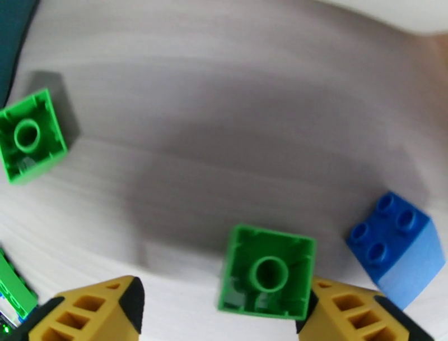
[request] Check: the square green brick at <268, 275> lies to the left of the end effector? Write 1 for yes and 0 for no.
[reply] 0
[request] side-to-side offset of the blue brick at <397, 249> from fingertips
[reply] right 2.3 inches
